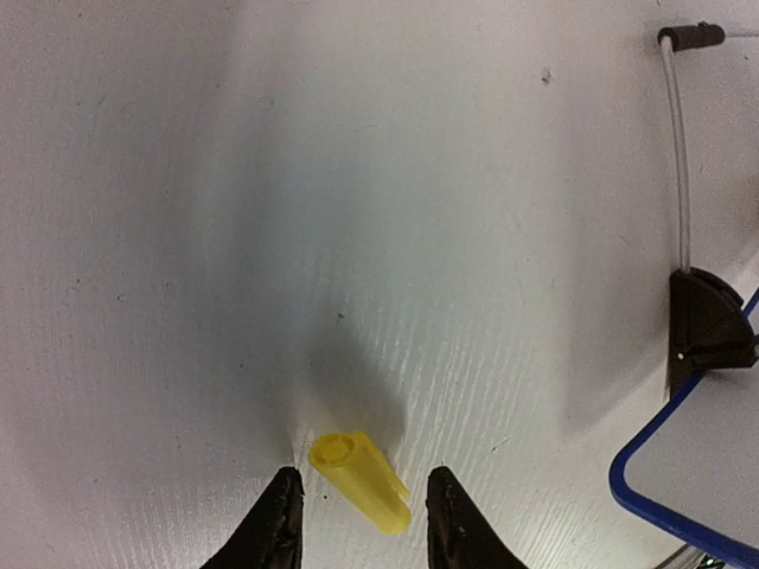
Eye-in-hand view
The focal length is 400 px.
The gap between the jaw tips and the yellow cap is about 1 centimeter.
